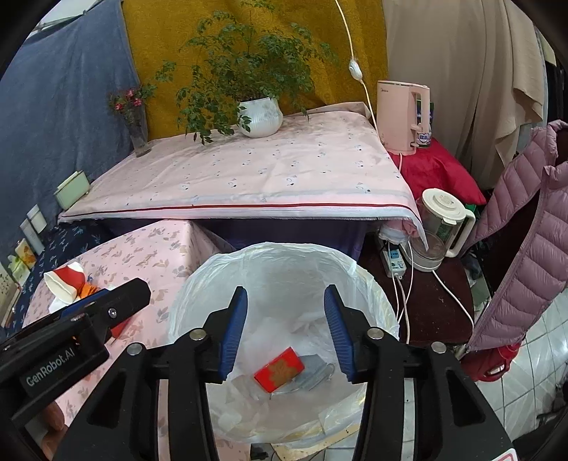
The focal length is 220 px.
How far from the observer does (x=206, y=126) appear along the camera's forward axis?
0.64 meters

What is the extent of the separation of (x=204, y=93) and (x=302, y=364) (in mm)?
767

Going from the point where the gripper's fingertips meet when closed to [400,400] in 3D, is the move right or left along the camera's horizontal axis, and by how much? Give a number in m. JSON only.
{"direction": "right", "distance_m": 0.032}

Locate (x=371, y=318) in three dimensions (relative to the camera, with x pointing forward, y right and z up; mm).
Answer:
(222, 96, -90)

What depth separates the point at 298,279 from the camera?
1.084 ft

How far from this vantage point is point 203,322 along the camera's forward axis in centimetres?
26.5

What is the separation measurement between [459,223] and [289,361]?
1.736ft

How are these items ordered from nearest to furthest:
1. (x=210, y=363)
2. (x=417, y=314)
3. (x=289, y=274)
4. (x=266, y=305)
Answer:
(x=210, y=363) < (x=289, y=274) < (x=266, y=305) < (x=417, y=314)

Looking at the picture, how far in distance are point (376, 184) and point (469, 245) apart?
48.6 cm

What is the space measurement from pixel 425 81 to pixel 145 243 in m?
1.03

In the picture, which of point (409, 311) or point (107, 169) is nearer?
point (409, 311)

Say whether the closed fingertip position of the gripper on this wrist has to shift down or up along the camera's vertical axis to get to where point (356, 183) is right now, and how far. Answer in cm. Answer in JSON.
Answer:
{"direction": "up", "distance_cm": 13.4}

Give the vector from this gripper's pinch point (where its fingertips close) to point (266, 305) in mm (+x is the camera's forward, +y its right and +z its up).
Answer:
(233, -34, -77)

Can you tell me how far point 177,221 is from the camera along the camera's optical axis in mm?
440

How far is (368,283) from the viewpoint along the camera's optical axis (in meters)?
0.24

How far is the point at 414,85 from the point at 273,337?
2.462 feet

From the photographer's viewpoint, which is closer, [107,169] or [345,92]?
[345,92]

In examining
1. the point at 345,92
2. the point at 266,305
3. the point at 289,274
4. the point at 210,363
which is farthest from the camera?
the point at 345,92

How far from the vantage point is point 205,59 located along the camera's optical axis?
57.7cm

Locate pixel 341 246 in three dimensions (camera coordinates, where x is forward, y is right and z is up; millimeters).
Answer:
(598, 156, -22)

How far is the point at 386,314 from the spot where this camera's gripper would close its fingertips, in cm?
13.6

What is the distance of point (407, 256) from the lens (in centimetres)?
57.1

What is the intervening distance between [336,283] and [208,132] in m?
0.60

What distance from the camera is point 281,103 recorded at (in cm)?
76.6

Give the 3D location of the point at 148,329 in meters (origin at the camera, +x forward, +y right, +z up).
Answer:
(0.240, -0.188, -0.125)

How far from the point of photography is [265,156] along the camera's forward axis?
0.54 meters

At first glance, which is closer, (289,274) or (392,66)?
(289,274)
